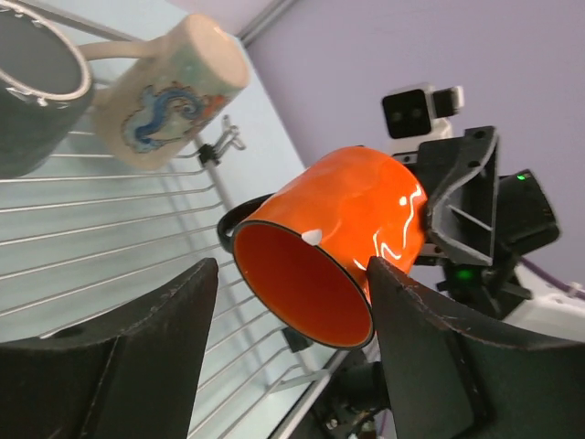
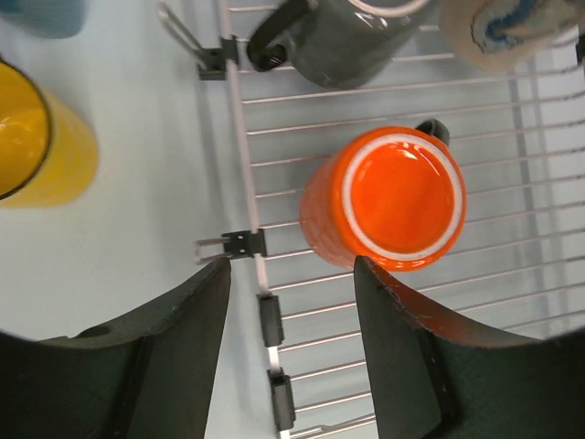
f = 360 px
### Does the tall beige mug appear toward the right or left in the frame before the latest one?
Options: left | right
left

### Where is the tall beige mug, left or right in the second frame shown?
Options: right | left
right

